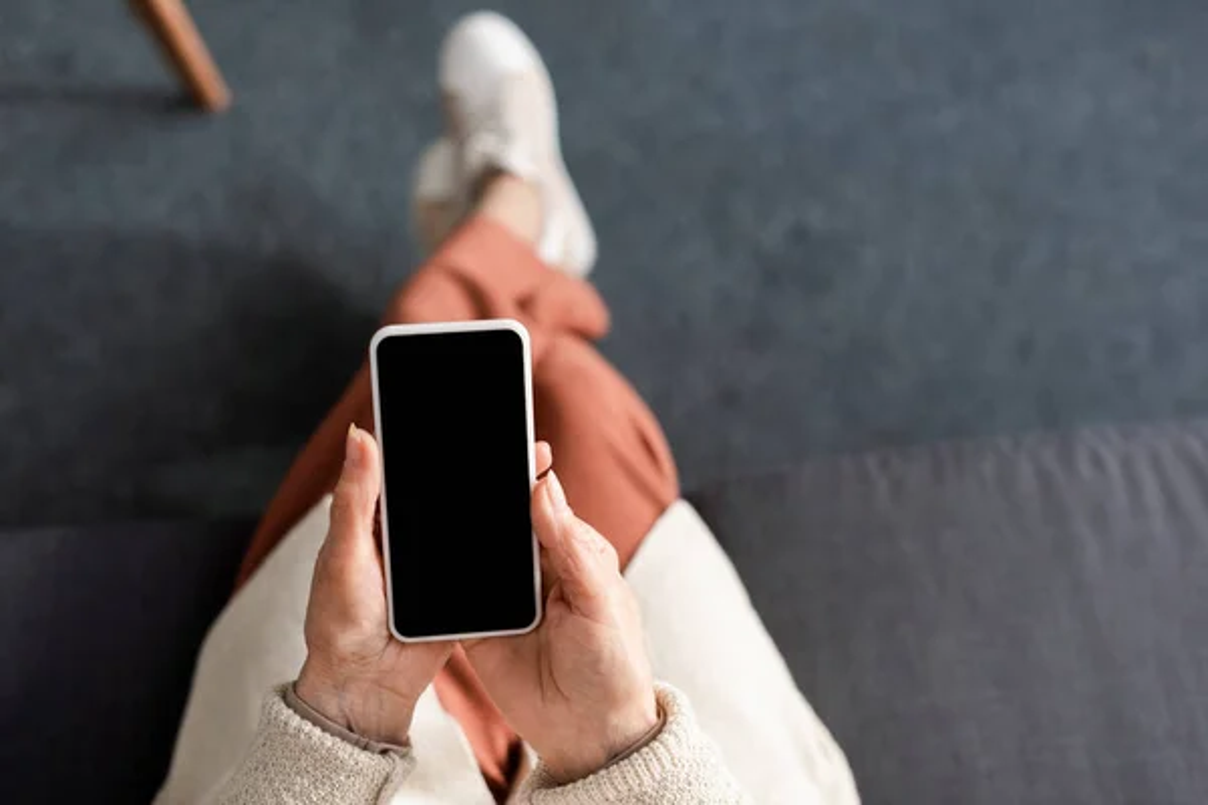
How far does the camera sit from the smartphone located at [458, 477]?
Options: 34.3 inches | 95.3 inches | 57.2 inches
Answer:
34.3 inches
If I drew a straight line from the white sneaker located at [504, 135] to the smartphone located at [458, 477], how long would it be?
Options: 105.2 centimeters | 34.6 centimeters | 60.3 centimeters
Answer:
60.3 centimeters
